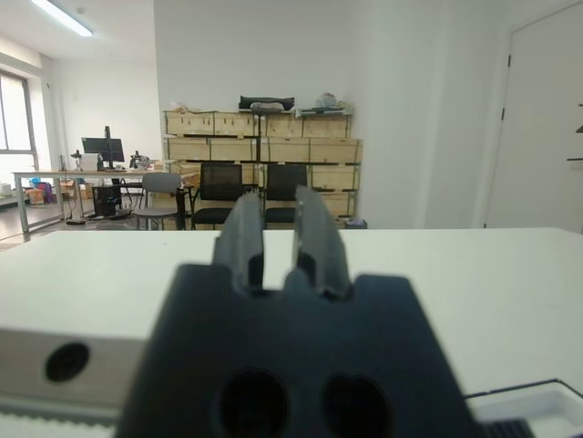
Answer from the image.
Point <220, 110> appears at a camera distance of 2.64m.
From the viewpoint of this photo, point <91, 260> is 0.49m away.
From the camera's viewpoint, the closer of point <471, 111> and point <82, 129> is point <471, 111>.
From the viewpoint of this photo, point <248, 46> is 2.65m away.
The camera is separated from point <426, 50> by 2.28m.
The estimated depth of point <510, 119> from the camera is 2.13m.
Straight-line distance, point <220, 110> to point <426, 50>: 1.90m.
